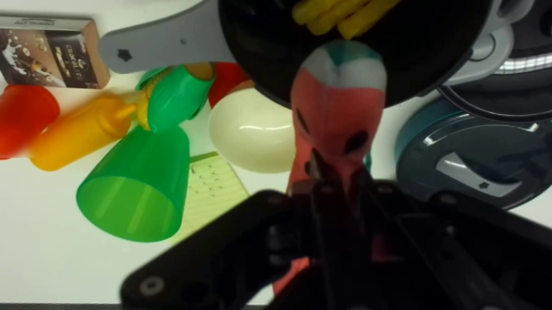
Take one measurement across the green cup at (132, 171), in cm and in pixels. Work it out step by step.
Physical span ≈ 9.0 cm
Endpoints: (128, 239), (136, 127)
Span in the image = √((136 − 128)² + (239 − 127)²) = 112 px
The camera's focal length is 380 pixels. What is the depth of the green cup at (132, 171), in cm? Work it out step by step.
Distance = focal length × physical span ÷ span in the image = 380 × 9.0 ÷ 112 = 30.5 cm
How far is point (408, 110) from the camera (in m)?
0.290
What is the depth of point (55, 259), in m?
0.493
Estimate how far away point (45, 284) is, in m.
0.541
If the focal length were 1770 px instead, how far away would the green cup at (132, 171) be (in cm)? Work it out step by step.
Distance = focal length × physical span ÷ span in the image = 1770 × 9.0 ÷ 112 = 142.2 cm
